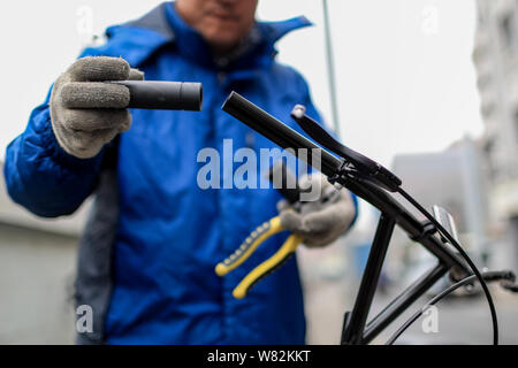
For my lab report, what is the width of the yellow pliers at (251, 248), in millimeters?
60
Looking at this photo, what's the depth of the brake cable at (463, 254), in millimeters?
895
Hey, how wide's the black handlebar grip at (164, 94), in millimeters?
29
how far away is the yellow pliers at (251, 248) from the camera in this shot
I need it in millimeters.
1096
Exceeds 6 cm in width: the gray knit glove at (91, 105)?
yes
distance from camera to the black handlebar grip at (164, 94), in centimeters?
81.0
